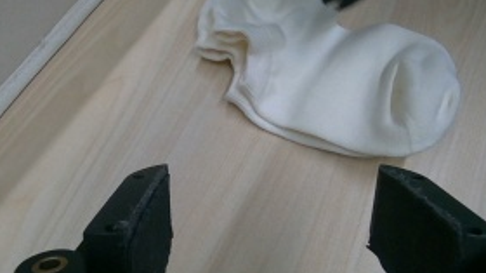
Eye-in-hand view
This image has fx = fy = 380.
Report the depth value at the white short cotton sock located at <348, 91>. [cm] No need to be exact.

22 cm.

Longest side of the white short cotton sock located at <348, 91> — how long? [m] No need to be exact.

0.16 m.

